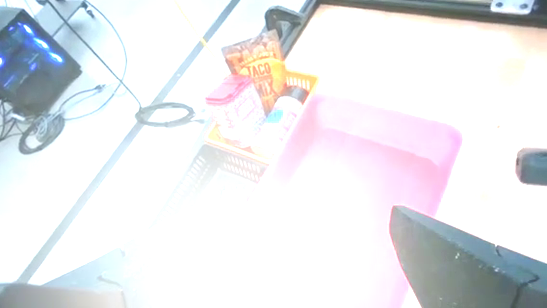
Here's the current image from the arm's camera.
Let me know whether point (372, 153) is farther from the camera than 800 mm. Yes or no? no
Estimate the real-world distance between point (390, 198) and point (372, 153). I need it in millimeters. roughly 68 mm
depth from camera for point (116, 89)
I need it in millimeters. Estimated at 1956 mm.
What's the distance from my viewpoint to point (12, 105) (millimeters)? 1953 mm, roughly.
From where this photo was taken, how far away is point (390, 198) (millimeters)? Estimated at 391 mm.
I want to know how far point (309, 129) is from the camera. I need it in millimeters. That's 442 mm.
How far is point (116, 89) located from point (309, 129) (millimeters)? About 1882 mm.
